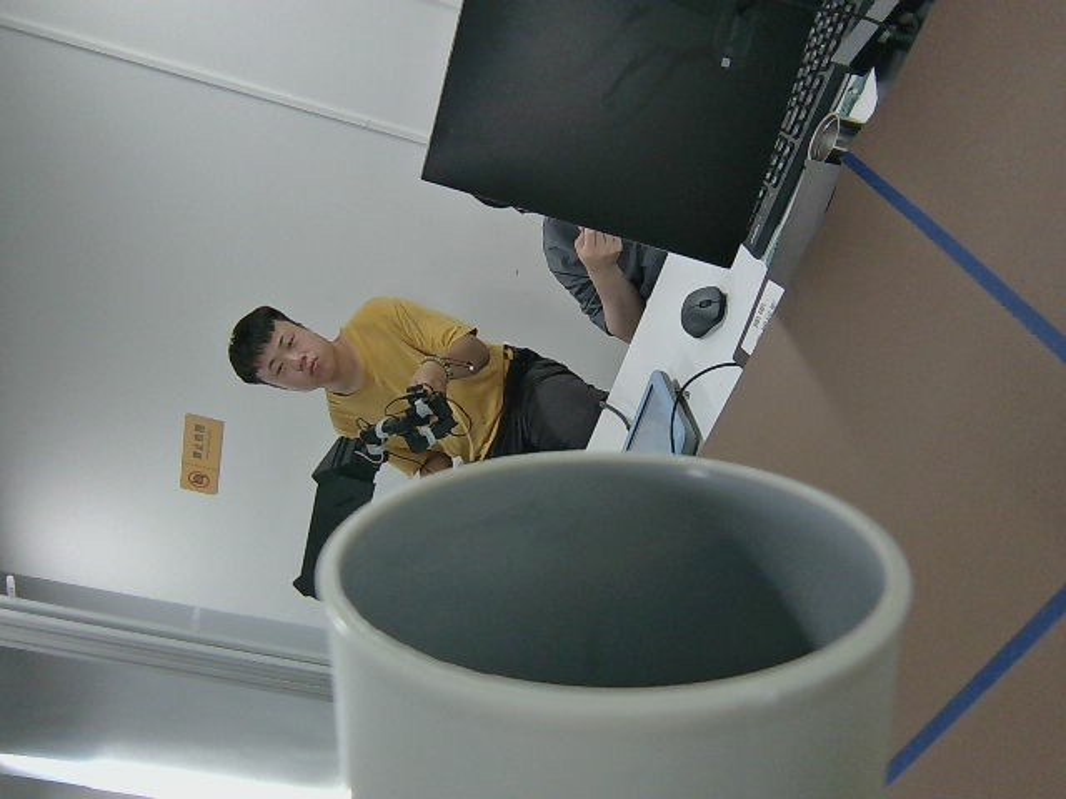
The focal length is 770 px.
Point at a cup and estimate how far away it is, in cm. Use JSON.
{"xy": [563, 625], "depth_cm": 14.9}
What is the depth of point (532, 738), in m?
0.077
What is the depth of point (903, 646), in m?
0.457
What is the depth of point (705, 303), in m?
1.124
